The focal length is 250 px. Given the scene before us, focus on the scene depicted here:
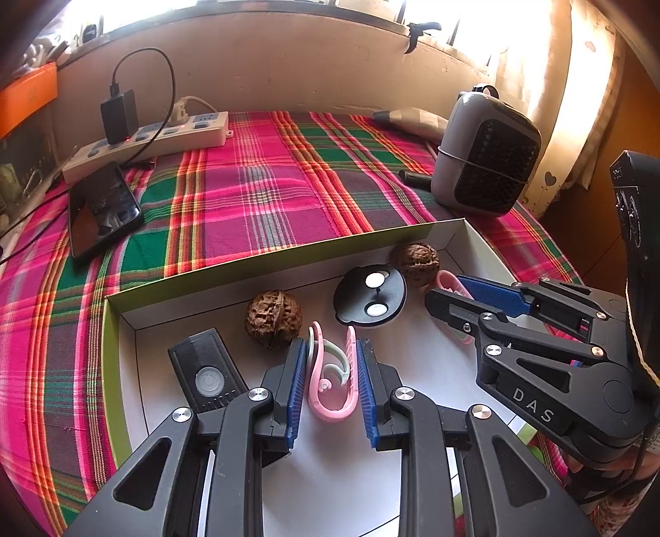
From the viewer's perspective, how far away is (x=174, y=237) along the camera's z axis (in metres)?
0.162

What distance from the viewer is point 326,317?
144 mm

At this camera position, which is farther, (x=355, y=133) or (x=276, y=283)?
(x=355, y=133)

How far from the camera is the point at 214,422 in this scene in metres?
0.065

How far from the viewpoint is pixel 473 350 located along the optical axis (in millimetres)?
147

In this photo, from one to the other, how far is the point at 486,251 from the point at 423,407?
0.483 ft

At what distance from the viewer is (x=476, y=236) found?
0.171 metres

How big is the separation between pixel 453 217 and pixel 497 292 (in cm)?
13.1

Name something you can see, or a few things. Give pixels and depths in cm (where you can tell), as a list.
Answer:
- black remote (206,372): 9.3 cm
- white power strip (157,141): 21.8 cm
- dark phone (103,211)
- shallow white box (248,264): 12.1 cm

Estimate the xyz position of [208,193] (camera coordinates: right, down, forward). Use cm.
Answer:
(-10.7, -7.6, 19.7)

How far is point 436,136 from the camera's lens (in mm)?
357

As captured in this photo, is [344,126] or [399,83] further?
[399,83]

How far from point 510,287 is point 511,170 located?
0.156 m

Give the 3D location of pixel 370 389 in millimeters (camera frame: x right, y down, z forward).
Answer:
(13, 36, 78)

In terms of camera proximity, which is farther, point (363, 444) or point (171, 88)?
point (171, 88)

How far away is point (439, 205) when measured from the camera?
249 mm

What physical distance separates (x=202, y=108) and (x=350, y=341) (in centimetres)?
40.9

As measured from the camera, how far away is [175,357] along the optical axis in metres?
0.094
